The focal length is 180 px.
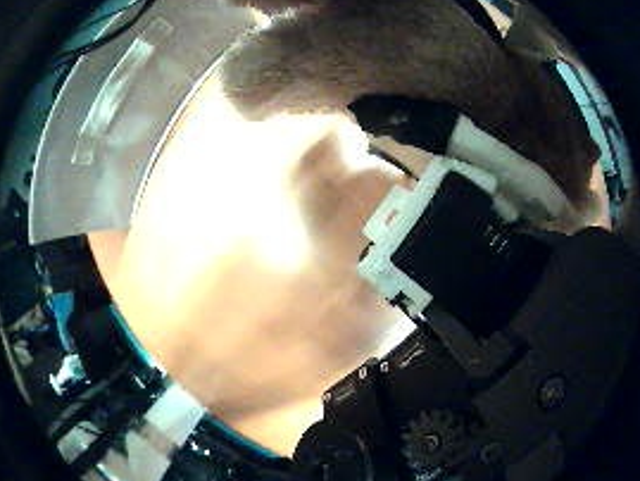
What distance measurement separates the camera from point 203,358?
0.187 meters

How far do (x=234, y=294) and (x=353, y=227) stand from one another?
13.8 centimetres

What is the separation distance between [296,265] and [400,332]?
12.7 cm

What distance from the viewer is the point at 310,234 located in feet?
0.513

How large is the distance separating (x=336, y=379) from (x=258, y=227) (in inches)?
7.55

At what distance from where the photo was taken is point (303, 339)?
0.169 metres

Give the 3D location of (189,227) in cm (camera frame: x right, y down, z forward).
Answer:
(-14.2, -1.6, 16.6)

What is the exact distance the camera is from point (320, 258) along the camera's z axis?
6.25 inches

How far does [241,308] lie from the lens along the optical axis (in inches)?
6.74

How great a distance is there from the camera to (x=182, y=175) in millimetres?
160

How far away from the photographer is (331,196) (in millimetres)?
151

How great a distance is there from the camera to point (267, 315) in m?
0.169

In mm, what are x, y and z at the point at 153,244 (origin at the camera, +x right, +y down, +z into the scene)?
(-214, 2, 174)

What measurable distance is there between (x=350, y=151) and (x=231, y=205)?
0.395 feet

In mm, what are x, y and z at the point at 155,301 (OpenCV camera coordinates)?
(-234, 84, 185)

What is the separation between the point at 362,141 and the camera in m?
0.143

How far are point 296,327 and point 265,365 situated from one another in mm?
74

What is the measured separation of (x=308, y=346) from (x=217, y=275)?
0.122 metres
